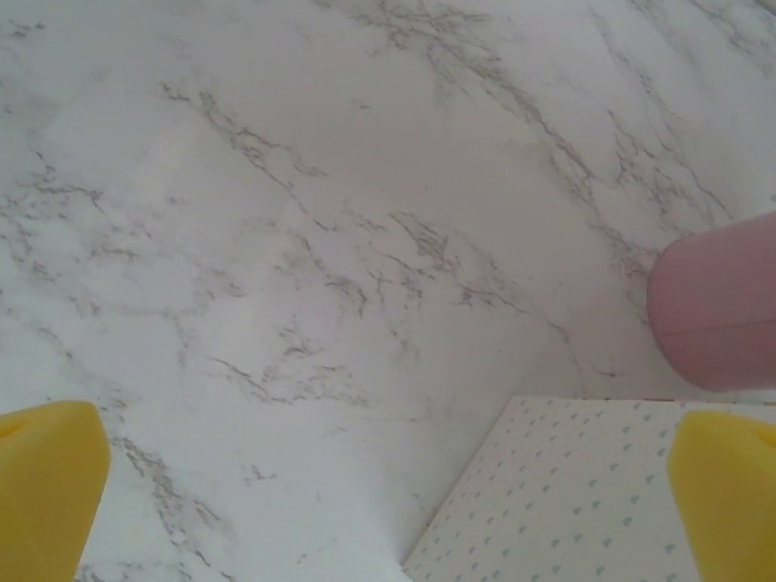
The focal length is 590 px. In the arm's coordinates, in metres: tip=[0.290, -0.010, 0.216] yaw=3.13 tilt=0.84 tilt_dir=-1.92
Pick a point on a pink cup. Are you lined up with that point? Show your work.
Pink cup: at (769, 310)
Going straight down, the gripper lands at: (241, 423)
Gap right in the picture ≈ 0.254 m
Gap up in the picture ≈ 0.060 m
Picture right, in the arm's axes = (cos(yaw), sin(yaw)) = (cos(3.13), sin(3.13)) = (-1.000, 0.012)
Picture up, in the arm's axes = (-sin(yaw), cos(yaw)) = (-0.012, -1.000)
Move = gap right × picture right + gap up × picture up = 0.254 × (-1.000, 0.012) + 0.060 × (-0.012, -1.000) = (-0.255, -0.057) m
New position = tip + move = (0.290, -0.010) + (-0.255, -0.057) = (0.035, -0.067) m
Distance to move = √((-0.255)² + (-0.057)²) = 0.261 m
Lined up (within 0.02 m)? 0.261 ≥ 0.02, so no
